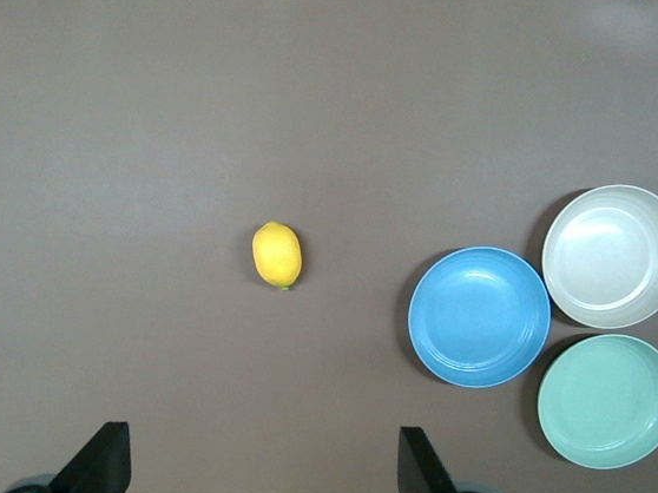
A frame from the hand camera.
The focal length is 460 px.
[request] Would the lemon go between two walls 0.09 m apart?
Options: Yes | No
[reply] Yes
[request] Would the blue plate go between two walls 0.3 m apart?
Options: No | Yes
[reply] Yes
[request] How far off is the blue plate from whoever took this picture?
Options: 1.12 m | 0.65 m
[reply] 0.65 m
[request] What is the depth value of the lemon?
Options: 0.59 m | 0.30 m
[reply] 0.59 m
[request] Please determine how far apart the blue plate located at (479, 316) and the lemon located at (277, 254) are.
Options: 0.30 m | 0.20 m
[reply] 0.30 m
